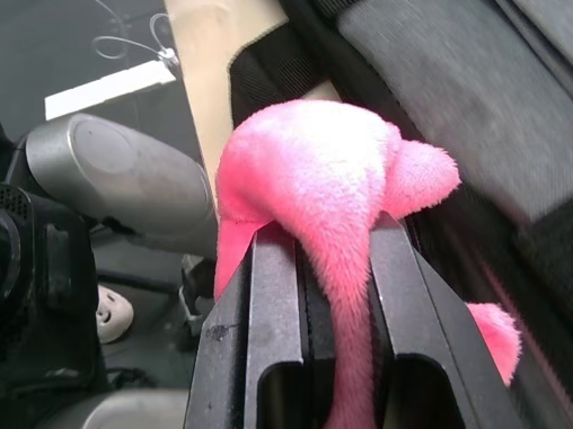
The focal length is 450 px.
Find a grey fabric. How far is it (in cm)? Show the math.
Position in the image: (465, 77)
Endpoints: (424, 134), (530, 50)
Size in the image = √((530 − 424)² + (134 − 50)²) = 135 px
True size ≈ 4.3 cm
Depth = focal length × true size ÷ size in the image = 450 × 4.3 ÷ 135 = 14.3 cm
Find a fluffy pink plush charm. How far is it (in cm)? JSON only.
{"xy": [315, 167], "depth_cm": 7.6}
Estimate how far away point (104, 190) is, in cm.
35.2
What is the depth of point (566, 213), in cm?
11.5
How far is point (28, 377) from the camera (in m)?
0.237
